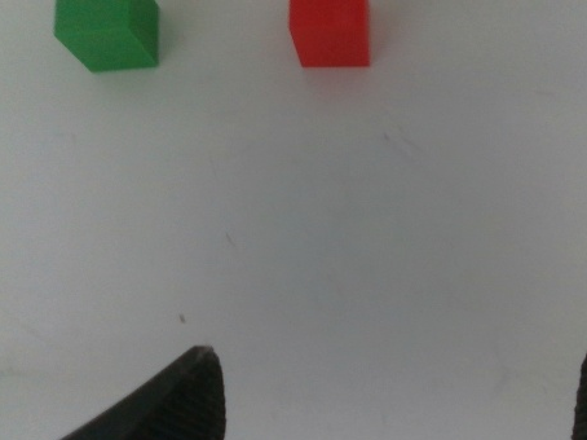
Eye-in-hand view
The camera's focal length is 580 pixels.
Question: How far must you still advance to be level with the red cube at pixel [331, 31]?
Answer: 0.303 metres.

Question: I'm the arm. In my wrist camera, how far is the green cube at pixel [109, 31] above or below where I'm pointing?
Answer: Up by 0.060 metres.

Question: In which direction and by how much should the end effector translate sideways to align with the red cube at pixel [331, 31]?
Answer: Left by 0.033 metres.

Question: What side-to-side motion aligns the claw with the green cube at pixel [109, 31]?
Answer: Left by 0.181 metres.

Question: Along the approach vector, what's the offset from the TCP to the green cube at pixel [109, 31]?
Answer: 0.311 metres.

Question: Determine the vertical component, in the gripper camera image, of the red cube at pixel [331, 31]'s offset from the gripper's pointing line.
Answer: Up by 0.061 metres.

